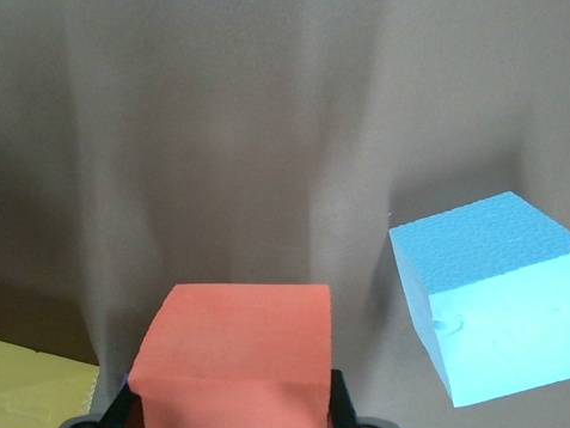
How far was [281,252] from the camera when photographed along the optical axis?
226 millimetres

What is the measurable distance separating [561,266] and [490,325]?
0.109 feet

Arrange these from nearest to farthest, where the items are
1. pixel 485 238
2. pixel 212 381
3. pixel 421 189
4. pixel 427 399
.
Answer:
pixel 212 381 < pixel 485 238 < pixel 421 189 < pixel 427 399

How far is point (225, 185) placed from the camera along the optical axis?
21.2 cm

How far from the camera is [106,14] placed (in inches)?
7.20

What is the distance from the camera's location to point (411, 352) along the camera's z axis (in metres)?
0.253

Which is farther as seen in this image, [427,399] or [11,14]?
[427,399]

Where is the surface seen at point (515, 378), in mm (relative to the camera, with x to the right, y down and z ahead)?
(94, 67, 189)

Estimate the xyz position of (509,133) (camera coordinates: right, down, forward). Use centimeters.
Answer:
(10.0, -3.6, 21.1)

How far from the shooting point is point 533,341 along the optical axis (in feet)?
0.600

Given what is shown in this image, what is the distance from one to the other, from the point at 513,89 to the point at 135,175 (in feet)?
0.555

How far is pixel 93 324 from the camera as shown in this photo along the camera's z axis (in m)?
0.235

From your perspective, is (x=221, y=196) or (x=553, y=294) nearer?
(x=553, y=294)

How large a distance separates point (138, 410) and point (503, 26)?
0.198 metres

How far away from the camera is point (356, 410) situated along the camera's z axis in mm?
266

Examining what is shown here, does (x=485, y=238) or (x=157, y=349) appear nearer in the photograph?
(x=157, y=349)

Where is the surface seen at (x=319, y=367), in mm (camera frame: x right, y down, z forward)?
(10, 44, 132)

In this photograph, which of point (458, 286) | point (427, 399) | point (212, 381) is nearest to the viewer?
point (212, 381)

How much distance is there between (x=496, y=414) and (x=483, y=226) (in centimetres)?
14.0

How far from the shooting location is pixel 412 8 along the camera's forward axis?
190 mm

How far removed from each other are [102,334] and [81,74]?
130mm

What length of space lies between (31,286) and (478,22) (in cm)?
23.7

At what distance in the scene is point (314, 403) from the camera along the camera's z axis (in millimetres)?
128
